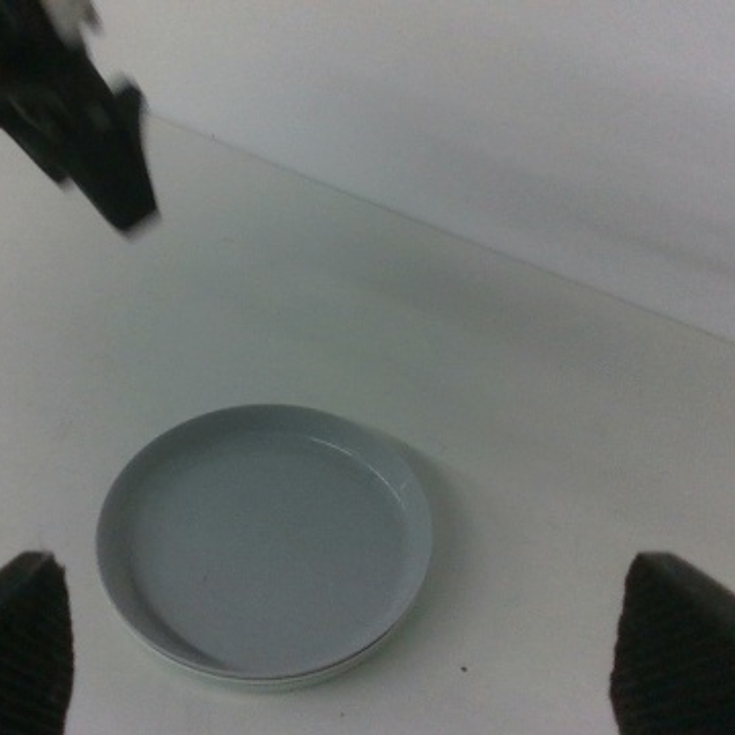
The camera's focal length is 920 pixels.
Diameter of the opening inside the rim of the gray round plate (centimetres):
17.5
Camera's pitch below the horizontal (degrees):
42
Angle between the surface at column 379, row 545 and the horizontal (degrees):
1
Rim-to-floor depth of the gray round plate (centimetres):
1.4
